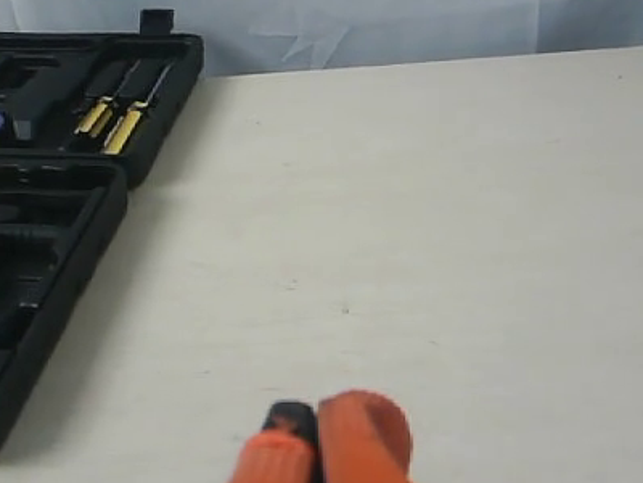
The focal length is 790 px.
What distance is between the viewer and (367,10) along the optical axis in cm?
69.6

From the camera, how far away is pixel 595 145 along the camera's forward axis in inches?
21.28

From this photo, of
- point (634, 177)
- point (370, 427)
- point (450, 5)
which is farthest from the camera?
point (450, 5)

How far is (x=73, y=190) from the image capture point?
473 millimetres

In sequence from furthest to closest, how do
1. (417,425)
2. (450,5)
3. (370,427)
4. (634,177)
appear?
(450,5), (634,177), (417,425), (370,427)

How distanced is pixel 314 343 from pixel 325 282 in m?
0.049

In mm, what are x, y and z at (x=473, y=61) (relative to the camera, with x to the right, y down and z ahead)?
(128, -151, 670)

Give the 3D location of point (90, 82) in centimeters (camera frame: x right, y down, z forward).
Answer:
(-17.7, -12.1, 61.0)

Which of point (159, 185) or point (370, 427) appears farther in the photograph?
point (159, 185)

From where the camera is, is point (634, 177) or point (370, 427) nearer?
point (370, 427)

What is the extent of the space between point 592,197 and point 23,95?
39.9cm

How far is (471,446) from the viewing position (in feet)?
1.087

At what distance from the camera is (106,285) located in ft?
1.417

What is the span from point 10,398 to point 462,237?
0.833 feet

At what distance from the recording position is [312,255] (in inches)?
17.66

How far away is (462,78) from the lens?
643 millimetres

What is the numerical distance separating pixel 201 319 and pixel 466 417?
0.144 metres

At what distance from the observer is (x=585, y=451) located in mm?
328

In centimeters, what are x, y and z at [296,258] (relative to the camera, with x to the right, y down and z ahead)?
(-1.4, 1.0, 44.6)

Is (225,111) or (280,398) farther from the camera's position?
(225,111)

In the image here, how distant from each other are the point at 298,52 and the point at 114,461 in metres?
0.470

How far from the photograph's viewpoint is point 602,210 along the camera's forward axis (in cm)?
47.5

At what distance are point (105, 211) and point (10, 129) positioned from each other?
0.137 m
